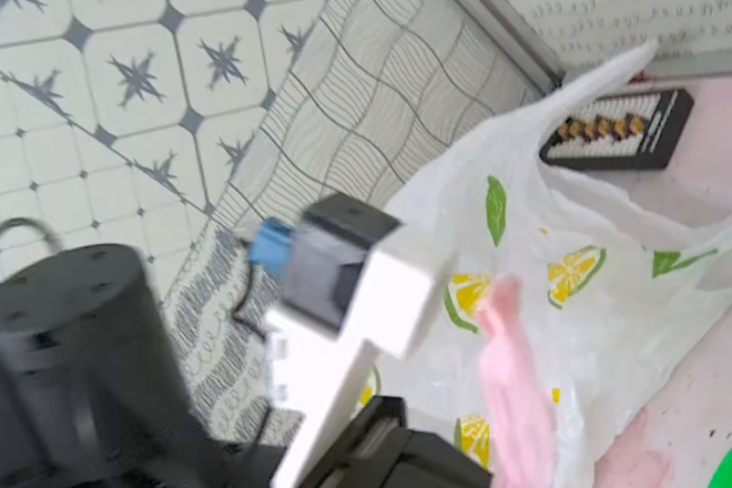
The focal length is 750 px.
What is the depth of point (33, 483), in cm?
25.2
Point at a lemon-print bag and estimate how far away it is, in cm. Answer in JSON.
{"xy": [634, 277], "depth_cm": 54.8}
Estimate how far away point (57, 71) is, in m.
0.60
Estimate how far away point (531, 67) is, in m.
0.83
